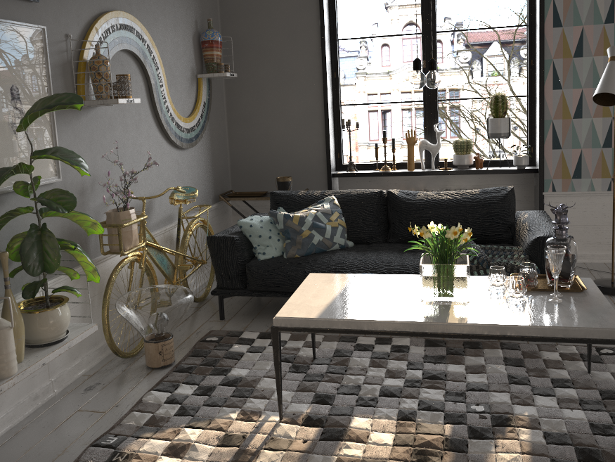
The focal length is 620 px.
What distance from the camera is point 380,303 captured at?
2880mm

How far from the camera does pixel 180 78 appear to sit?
187 inches

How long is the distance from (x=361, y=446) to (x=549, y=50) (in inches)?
147

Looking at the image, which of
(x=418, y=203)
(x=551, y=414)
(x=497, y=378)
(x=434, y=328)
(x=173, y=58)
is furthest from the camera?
(x=173, y=58)

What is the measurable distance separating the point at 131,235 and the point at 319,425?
1.54 m

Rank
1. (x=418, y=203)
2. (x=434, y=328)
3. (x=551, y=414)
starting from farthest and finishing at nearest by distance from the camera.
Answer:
(x=418, y=203) → (x=551, y=414) → (x=434, y=328)

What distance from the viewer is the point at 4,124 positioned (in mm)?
2865

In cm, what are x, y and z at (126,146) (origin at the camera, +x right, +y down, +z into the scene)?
(-117, -54, 398)

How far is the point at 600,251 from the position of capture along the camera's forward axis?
521cm

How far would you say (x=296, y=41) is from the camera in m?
5.41

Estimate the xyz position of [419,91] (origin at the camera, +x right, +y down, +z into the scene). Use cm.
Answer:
(636, -796, 3502)

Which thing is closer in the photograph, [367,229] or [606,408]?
[606,408]

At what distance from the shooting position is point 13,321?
104 inches

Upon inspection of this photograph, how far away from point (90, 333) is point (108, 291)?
380 millimetres

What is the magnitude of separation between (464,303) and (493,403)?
0.51m

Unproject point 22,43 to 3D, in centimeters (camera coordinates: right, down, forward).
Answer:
(-139, -91, 296)

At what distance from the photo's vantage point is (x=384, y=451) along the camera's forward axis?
8.51 feet

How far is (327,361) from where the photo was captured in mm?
3480

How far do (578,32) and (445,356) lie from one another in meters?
3.01

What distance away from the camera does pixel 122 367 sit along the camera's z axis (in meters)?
3.59

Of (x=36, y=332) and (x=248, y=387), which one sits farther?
(x=248, y=387)

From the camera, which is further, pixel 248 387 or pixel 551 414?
pixel 248 387

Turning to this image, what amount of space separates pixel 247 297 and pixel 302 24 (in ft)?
8.00
